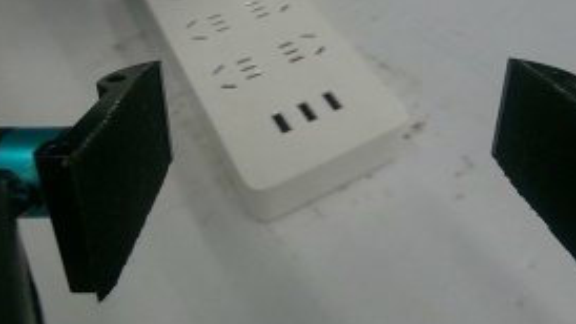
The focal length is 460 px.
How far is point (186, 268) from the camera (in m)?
0.203
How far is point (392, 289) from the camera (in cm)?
19.7
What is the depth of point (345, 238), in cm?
21.1
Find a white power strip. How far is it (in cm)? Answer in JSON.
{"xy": [303, 112], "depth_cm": 22.1}
